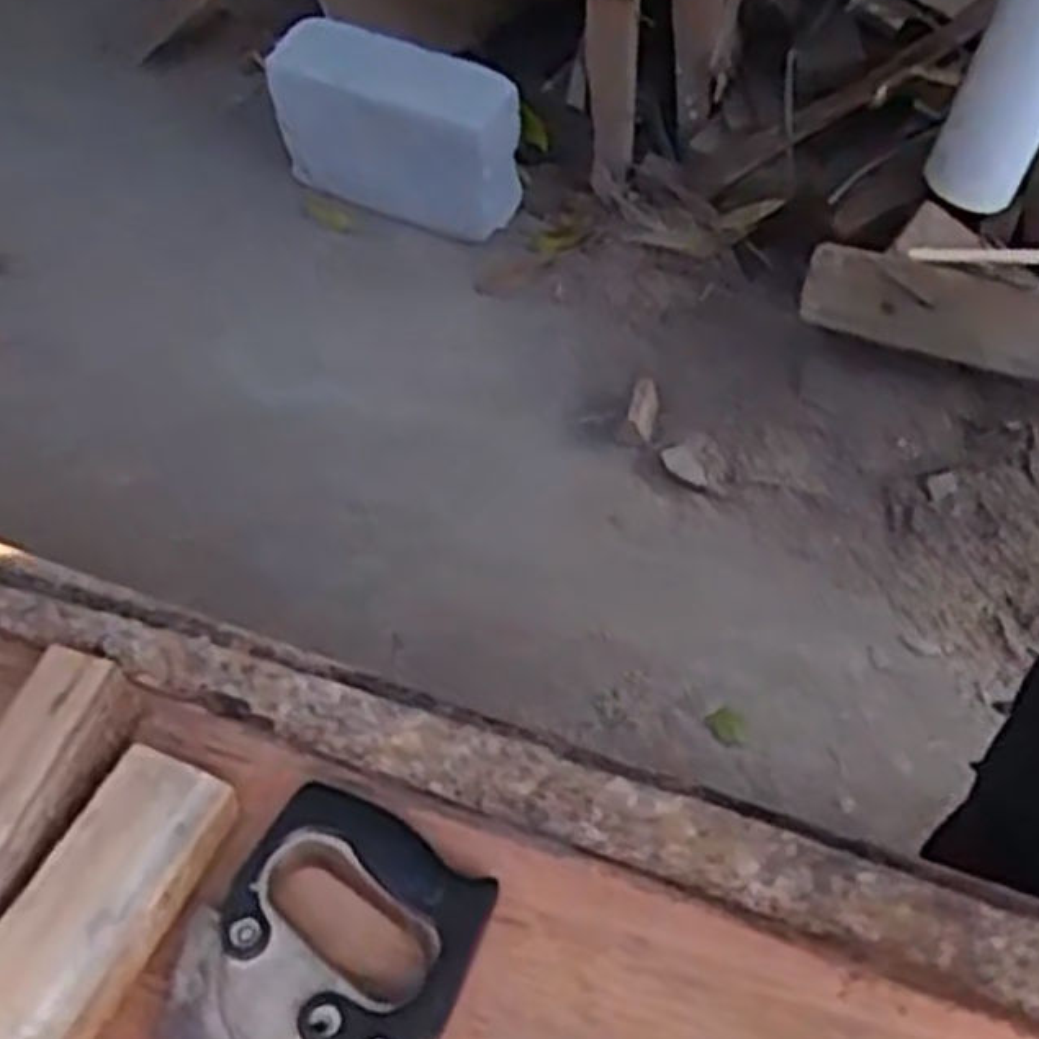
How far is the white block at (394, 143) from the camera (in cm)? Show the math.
Edge pixels: (267, 90), (518, 167)
Physical size ≈ 31.3 cm
Size in the image = √((518 − 267)² + (167 − 90)²) = 263 px
Focal length ≈ 1260 px
Distance = focal length × physical size / size in the image = 1260 × 31.3 / 263 = 150.0 cm
